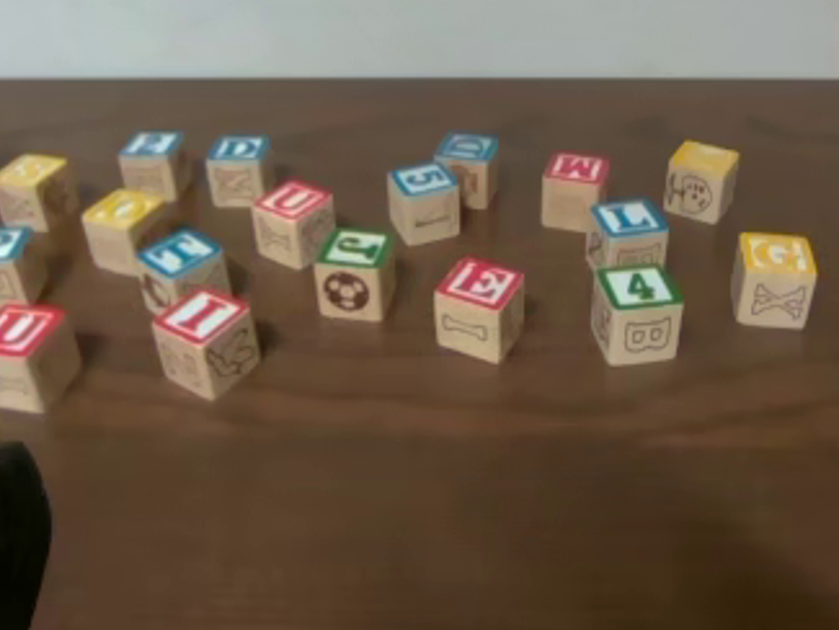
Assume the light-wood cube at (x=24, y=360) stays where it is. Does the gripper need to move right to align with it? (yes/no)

no

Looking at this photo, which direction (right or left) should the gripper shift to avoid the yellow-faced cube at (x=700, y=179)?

left

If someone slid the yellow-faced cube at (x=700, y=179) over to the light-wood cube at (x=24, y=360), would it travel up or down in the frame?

down

